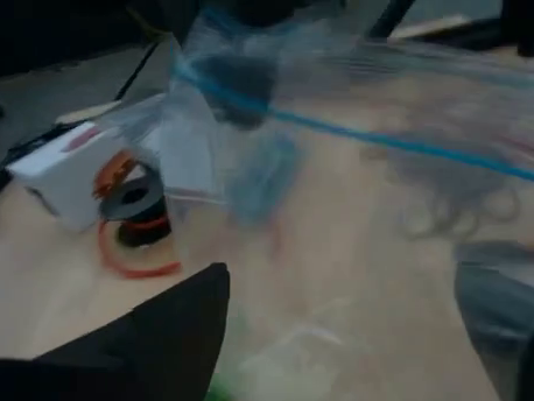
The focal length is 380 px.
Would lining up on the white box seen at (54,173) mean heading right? No.
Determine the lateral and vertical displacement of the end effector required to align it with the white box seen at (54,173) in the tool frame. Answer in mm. 252 millimetres left; 28 millimetres down.
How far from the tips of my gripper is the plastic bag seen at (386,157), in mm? 276 millimetres.
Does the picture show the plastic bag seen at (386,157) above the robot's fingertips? Yes.
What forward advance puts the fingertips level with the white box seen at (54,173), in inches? 9.4 inches.
